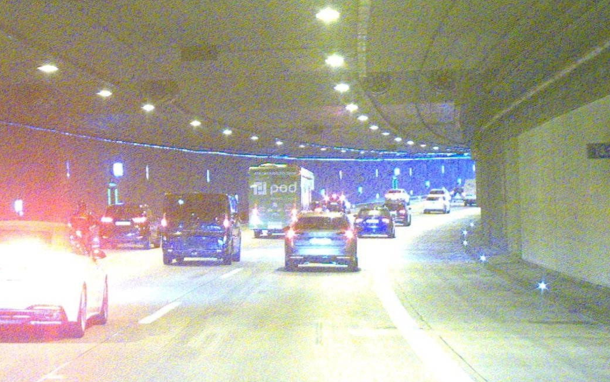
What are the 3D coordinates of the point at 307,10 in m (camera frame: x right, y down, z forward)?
(0.04, -3.27, 36.97)

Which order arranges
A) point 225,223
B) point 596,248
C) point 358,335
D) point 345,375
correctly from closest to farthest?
point 345,375, point 358,335, point 596,248, point 225,223

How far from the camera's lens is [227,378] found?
18188mm

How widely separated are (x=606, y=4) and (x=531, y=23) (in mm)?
9294

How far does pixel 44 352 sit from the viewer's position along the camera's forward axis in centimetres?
2116

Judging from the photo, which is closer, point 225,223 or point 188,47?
point 188,47

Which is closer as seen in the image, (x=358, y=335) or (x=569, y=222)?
(x=358, y=335)

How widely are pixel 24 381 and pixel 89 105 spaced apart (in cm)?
5403

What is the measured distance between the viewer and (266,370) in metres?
19.0

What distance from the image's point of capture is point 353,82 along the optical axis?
56.8 metres

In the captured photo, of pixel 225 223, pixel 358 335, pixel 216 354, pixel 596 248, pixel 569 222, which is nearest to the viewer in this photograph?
pixel 216 354

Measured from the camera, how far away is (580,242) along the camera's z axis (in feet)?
139

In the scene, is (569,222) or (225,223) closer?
(569,222)

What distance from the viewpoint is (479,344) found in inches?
916

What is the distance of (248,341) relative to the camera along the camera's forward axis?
2337 cm

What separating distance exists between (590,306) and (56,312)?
11.6m

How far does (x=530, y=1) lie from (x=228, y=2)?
18.2 feet

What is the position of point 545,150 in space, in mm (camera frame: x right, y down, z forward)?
(6008, -986, 50407)

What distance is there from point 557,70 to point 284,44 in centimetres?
614

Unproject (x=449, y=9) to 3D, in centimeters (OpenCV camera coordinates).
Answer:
(266, -333, 3737)

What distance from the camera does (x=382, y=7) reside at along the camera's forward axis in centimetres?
3532

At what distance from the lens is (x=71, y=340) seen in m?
23.2

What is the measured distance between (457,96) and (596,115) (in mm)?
32707
